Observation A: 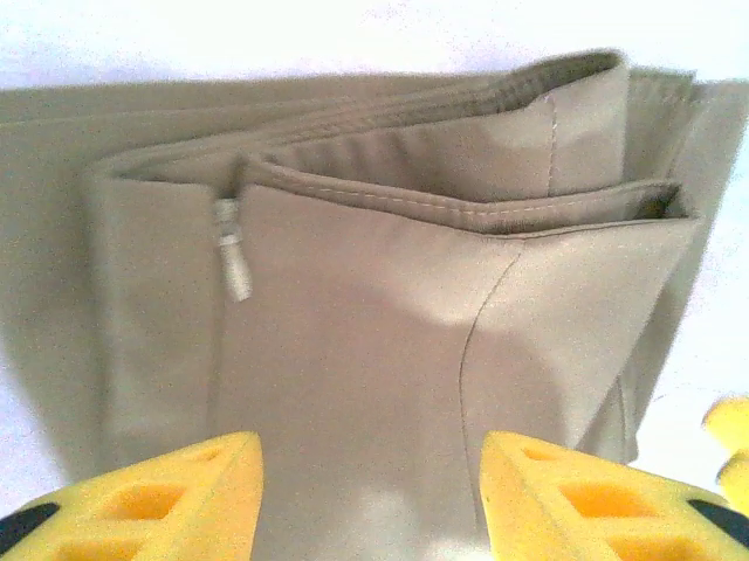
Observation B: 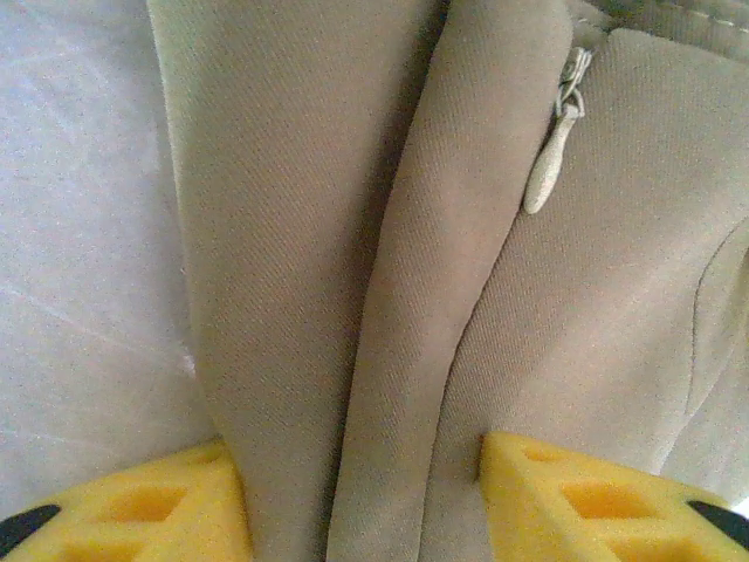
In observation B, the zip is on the right.
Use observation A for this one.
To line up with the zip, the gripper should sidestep left.
